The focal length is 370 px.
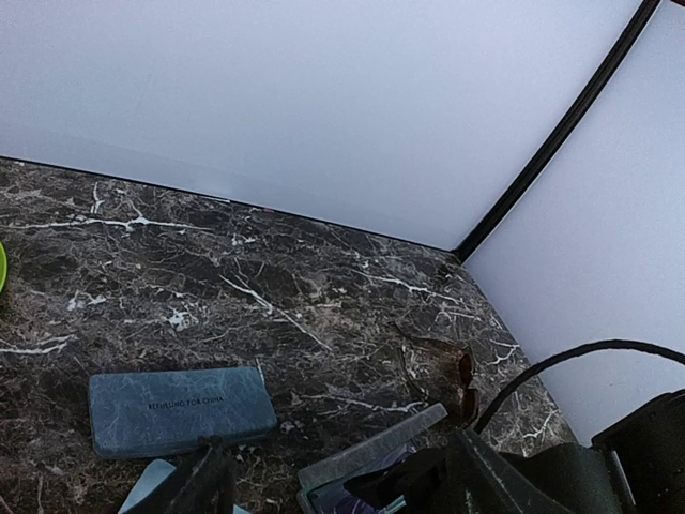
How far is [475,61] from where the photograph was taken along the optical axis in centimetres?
57.2

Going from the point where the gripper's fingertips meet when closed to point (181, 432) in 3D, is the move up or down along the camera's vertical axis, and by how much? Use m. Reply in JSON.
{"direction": "down", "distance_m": 0.082}

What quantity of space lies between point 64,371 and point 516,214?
3.198ft

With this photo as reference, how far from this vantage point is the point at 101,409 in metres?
0.225

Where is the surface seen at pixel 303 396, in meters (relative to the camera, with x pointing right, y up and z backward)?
(-0.033, -0.150, -0.380)

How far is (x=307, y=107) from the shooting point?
0.539 meters

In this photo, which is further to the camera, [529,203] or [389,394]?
[529,203]

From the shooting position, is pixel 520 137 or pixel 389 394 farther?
pixel 520 137

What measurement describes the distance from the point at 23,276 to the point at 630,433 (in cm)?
50.7

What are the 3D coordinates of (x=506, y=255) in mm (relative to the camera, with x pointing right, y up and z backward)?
(454, 8, -890)

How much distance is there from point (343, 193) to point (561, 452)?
24.32 inches

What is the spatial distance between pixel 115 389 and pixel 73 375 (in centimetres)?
5.9

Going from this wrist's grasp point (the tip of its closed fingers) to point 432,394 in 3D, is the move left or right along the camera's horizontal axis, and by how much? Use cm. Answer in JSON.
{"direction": "right", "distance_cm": 13.9}

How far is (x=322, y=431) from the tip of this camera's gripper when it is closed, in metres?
0.294

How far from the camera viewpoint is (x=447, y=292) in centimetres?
74.1

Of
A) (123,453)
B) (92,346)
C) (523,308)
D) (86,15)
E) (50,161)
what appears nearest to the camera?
(123,453)

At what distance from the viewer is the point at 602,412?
1.983 feet

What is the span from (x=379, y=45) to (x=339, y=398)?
0.503 metres

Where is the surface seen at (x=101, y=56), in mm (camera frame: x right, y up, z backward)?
(-304, 264, -364)

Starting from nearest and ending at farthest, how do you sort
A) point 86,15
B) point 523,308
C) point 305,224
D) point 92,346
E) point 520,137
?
point 92,346, point 86,15, point 305,224, point 520,137, point 523,308

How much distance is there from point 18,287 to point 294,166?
456mm

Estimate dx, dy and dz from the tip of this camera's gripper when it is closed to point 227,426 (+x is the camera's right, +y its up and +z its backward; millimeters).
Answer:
(-91, -86, -183)

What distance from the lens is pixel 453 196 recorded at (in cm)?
81.6

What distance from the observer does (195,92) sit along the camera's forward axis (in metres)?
0.456

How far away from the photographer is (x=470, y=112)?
65.6cm

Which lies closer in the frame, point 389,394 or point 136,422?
point 136,422

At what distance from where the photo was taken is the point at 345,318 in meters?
0.515
